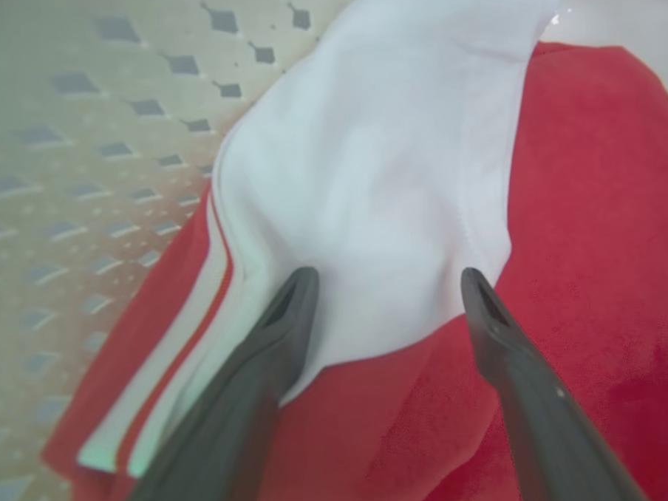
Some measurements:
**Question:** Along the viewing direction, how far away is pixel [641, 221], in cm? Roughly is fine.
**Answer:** 14 cm

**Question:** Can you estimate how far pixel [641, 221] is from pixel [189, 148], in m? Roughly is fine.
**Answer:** 0.18 m

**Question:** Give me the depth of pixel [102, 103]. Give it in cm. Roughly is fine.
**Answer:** 9 cm

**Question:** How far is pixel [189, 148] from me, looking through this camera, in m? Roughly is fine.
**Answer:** 0.12 m

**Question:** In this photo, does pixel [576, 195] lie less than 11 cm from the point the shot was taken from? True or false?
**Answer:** False

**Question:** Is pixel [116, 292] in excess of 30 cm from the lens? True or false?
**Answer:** False

